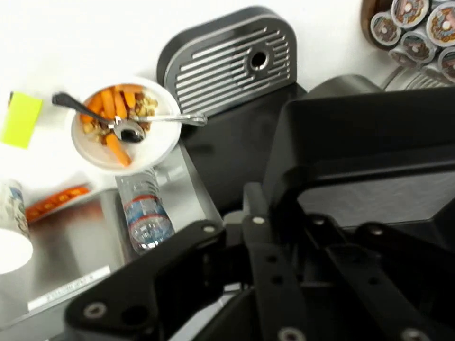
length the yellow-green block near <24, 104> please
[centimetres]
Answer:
around 6.1 centimetres
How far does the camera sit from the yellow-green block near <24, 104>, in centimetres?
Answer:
39.7 centimetres.
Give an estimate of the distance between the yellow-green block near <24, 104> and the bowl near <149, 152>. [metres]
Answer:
It comes to 0.193 metres.
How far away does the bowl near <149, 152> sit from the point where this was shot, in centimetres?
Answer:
About 54.2 centimetres from the camera.
